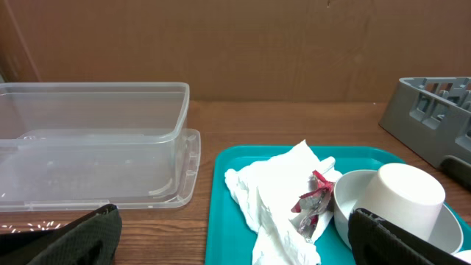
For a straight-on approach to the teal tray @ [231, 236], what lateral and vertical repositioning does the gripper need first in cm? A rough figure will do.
For a straight-on approach to the teal tray @ [231, 236], shift the end effector 1 cm to the left and 15 cm down.

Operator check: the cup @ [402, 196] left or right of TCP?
The cup @ [402, 196] is positioned to the gripper's right.

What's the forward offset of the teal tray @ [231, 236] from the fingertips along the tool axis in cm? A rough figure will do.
The approach-axis offset between the TCP and the teal tray @ [231, 236] is 12 cm.

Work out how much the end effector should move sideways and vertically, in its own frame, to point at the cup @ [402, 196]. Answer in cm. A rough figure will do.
Aligning the claw with the cup @ [402, 196] in gripper coordinates takes 15 cm to the right and 7 cm down.

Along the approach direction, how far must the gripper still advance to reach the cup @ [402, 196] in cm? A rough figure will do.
For the fingertips to be even with the cup @ [402, 196], the arm must advance 10 cm.

